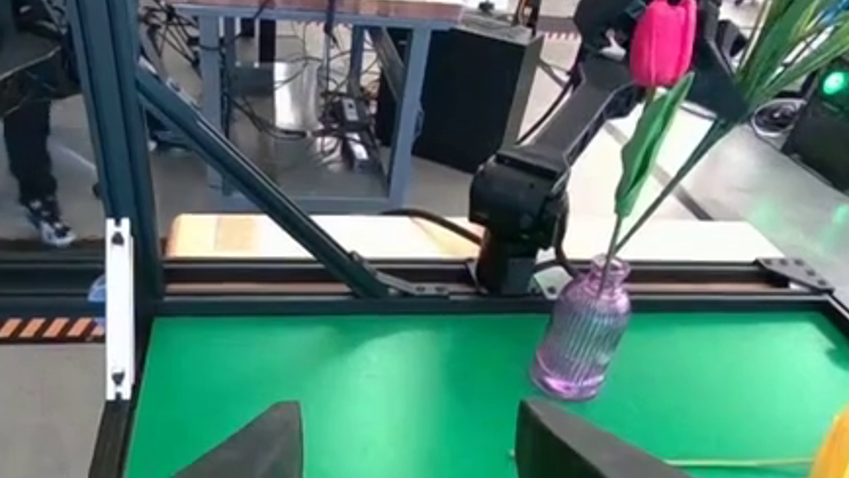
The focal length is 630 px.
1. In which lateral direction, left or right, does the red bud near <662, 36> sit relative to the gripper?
right
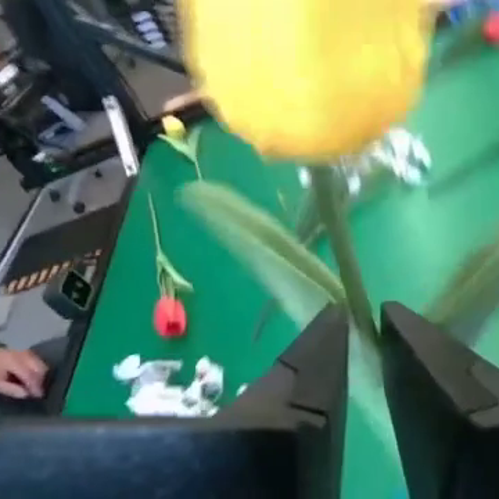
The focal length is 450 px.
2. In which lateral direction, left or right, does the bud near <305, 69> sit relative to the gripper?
left
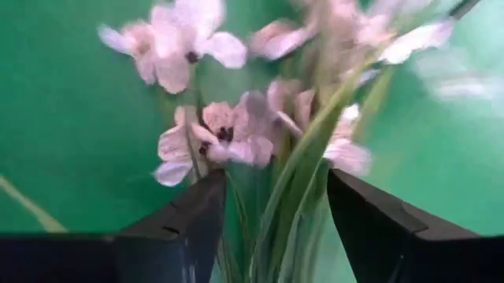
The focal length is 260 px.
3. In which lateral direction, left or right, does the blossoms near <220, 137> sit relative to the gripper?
left
